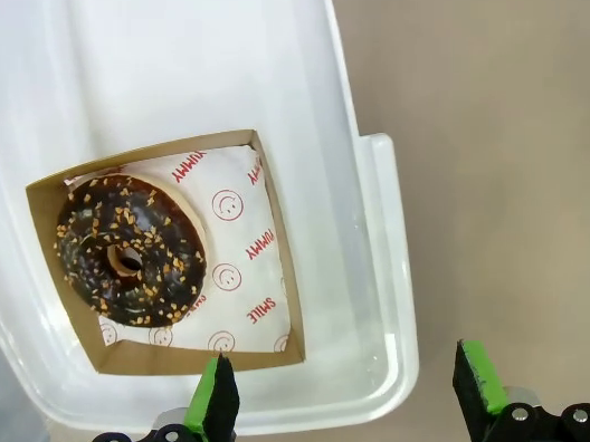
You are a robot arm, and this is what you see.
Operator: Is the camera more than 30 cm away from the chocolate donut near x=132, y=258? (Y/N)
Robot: N
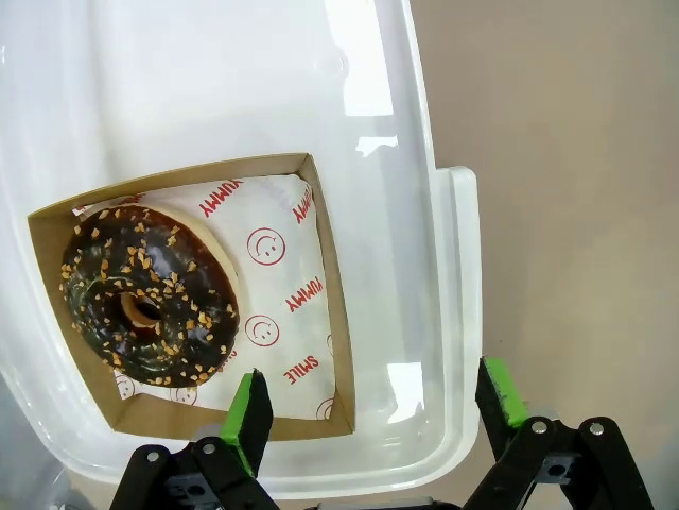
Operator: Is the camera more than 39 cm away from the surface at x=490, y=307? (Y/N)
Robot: N
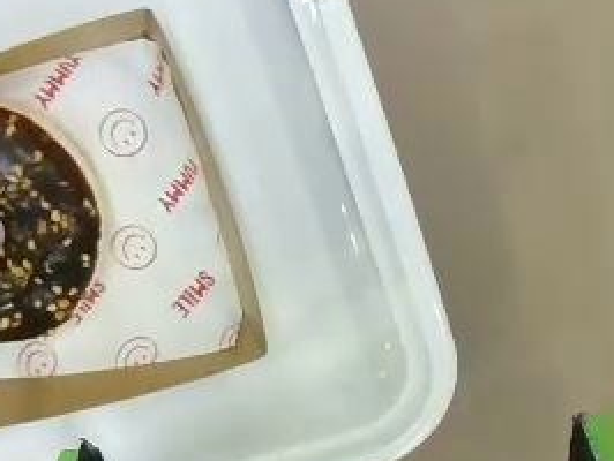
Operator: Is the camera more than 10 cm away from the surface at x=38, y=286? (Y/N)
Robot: Y
